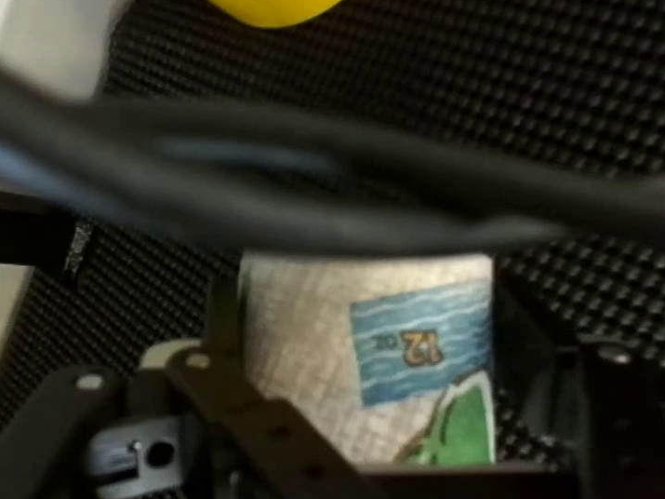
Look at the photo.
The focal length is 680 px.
### Along the viewing direction, how far away is the spot at pixel (618,250) in millimeters?
Approx. 180 mm

### Which of the spot at pixel (516,352) or the spot at pixel (222,382) is the shorter distance from the camera?
The spot at pixel (222,382)

### Roughly how far is the spot at pixel (516,352) from the spot at pixel (181,268) in the actual scene in millimeters?
Approx. 145 mm

### Out of the spot at pixel (220,385) and the spot at pixel (181,268), which one is the farther away?
The spot at pixel (181,268)

